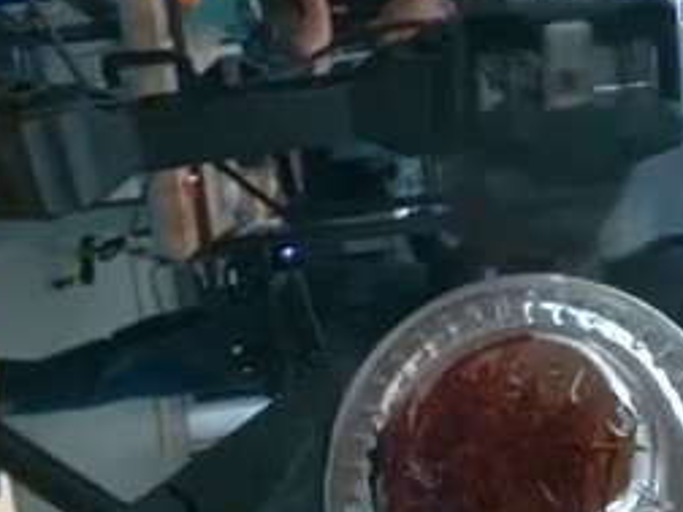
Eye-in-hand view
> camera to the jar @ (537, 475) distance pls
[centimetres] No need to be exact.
It's roughly 8 centimetres from the lens.
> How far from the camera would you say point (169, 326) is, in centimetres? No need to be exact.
It's 233 centimetres away.
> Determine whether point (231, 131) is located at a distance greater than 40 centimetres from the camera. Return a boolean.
True
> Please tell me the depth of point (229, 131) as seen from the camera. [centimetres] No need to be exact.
Its depth is about 58 centimetres.
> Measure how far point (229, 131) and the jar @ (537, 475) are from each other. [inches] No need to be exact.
Somewhere around 20 inches.
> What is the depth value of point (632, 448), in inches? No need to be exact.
Roughly 3 inches.
